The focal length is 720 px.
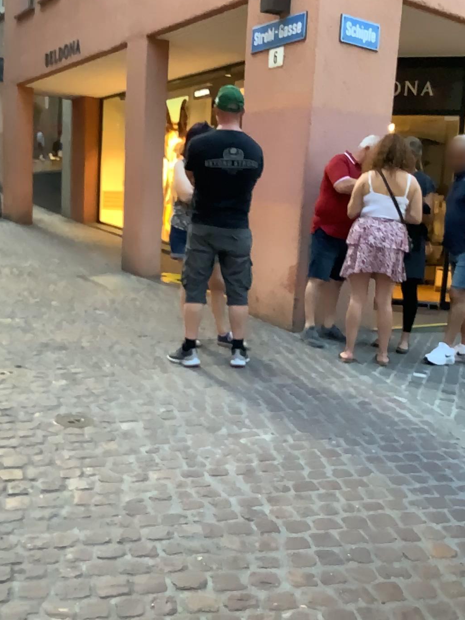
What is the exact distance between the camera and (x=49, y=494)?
8.97 ft

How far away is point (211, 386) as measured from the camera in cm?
429

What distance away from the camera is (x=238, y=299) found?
4770 millimetres

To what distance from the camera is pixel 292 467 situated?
3.14 m

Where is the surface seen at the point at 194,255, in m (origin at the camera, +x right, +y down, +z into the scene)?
(-0.24, -0.35, 4.68)

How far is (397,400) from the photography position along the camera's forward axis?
420cm

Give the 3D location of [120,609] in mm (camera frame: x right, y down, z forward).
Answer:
(-319, 855, 2041)

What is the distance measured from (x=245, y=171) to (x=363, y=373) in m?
1.52

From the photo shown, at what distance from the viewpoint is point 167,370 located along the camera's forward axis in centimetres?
459

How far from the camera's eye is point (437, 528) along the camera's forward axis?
2.63 meters

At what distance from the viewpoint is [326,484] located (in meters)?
2.98

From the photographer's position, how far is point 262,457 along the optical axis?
10.7ft

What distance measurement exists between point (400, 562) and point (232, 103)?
3130 millimetres

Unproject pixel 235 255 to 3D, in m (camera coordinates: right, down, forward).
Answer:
(0.02, -0.35, 4.72)

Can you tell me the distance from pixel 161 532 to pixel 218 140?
2.76 metres

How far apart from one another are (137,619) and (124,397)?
6.77ft
